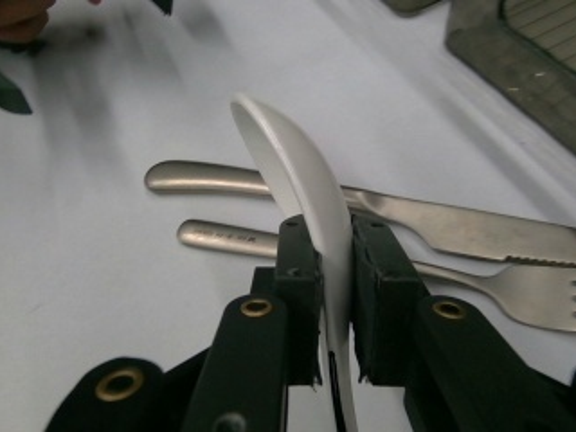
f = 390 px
What depth does the camera see the spot at (146, 35) at?
Estimated at 263 mm.
Along the viewing direction, how far away is the white spoon seen at (297, 177)?
97 mm.
From this vantage point, how far off is the spot at (17, 168)?
220 mm from the camera.
depth from camera for the spot at (13, 162)
223 mm.
